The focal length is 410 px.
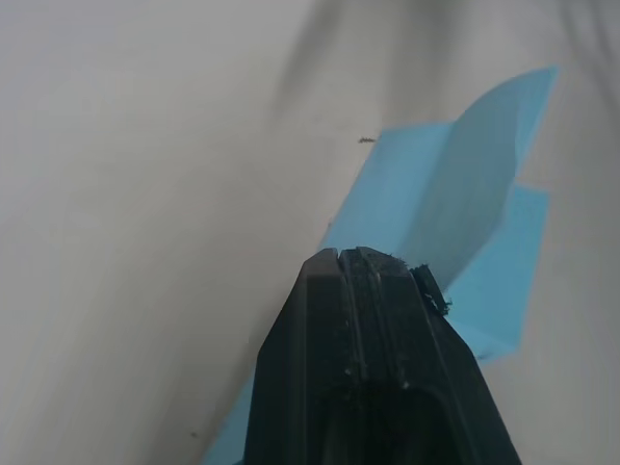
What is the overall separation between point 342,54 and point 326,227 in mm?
99

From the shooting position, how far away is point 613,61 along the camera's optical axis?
0.704 ft

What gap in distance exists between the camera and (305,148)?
170mm

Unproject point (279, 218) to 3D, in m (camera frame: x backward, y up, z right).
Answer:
(-0.151, 0.005, -0.011)

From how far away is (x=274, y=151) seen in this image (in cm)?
16.7

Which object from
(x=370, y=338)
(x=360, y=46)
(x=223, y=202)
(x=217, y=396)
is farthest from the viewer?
(x=360, y=46)

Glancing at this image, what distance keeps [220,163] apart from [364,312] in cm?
11.3

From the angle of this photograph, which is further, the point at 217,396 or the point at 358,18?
the point at 358,18

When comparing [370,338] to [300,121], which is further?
[300,121]

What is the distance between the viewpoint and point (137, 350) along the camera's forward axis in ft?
0.40

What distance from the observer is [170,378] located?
12.0 cm

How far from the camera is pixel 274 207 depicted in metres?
0.15

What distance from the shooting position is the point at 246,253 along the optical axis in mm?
142

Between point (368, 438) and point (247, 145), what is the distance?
0.13 meters

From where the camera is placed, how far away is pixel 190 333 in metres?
0.13

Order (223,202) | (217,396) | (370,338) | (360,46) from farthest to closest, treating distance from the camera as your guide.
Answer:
1. (360,46)
2. (223,202)
3. (217,396)
4. (370,338)

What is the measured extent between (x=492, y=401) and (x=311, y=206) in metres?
0.10

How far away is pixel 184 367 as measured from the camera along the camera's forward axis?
121 mm

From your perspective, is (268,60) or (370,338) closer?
(370,338)

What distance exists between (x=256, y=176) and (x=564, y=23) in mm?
205

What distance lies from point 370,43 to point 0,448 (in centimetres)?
21.2

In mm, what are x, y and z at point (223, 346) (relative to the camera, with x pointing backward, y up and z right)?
(-125, -35, -26)

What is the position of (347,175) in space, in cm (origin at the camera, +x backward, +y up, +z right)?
(-16.2, 2.3, 1.5)
